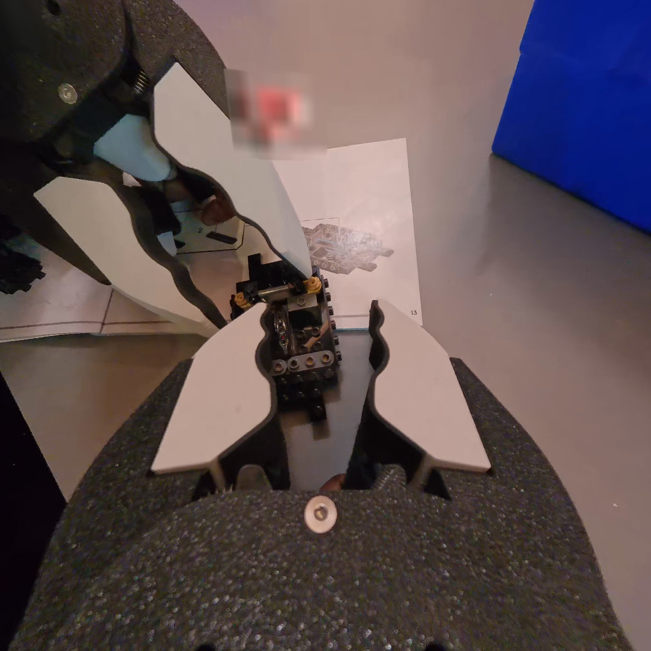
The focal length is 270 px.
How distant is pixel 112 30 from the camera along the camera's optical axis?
9.2 cm

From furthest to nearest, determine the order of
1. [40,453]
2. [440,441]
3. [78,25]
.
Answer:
1. [40,453]
2. [78,25]
3. [440,441]

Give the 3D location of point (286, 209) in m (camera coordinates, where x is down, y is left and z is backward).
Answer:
(-0.052, 0.017, -0.122)

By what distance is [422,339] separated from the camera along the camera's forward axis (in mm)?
100

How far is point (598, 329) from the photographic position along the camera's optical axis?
0.129m

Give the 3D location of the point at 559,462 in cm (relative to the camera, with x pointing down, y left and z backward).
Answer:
(5.8, -9.9, -11.6)

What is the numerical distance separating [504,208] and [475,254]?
0.035 meters

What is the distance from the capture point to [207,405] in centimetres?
7.6

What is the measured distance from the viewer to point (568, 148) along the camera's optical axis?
5.33 inches

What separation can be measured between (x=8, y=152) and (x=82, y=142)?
2.4 cm

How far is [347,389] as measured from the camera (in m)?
0.139

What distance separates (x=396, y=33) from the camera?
0.216 m

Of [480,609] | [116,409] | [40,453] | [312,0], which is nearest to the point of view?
[480,609]

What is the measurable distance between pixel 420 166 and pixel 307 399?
0.159 metres

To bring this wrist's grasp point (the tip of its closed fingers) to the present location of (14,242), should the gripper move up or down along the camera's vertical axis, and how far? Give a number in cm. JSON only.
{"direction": "up", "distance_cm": 5.4}

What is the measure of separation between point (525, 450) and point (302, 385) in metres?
0.091

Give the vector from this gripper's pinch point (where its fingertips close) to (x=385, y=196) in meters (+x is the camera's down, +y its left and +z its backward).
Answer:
(-0.071, -0.038, -0.027)

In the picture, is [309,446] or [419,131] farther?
[419,131]

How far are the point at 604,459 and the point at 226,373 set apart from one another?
15.6 centimetres

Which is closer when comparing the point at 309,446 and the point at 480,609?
the point at 480,609

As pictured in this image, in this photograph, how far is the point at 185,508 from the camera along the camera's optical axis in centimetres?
5.1

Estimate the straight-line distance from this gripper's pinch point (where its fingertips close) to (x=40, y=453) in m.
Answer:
0.209

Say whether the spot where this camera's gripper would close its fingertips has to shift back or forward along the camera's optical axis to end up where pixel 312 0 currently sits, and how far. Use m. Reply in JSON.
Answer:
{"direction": "forward", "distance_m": 0.103}

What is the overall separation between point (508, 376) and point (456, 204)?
0.101 meters

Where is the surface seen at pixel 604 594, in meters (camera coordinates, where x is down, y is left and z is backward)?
(0.043, -0.044, -0.043)

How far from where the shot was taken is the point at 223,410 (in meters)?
0.074
